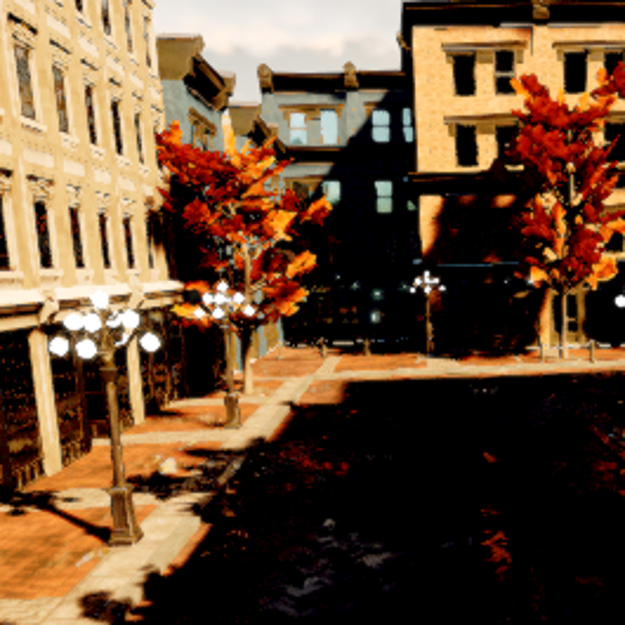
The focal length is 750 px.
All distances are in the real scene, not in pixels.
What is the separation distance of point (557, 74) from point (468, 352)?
12895 mm

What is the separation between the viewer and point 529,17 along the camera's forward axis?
33175 millimetres

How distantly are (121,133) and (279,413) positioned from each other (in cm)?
869

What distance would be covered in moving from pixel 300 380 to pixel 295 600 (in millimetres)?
18475

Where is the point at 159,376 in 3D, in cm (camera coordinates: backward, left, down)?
(-2381, 437, 205)

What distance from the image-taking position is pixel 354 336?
154 feet

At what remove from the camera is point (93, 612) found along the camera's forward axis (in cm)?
922

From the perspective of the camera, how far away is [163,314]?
2445 centimetres

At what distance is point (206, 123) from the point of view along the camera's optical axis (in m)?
29.2

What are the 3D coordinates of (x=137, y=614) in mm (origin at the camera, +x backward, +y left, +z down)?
(-9347, 2047, 3708)

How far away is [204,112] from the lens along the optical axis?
29.8 meters

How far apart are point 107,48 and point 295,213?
691 cm

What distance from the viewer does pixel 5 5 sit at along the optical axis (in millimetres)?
16278

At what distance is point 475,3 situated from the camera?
108ft

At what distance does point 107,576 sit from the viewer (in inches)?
406

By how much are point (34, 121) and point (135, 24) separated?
8210mm

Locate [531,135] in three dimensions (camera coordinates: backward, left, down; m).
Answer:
(-28.00, -8.35, -6.52)
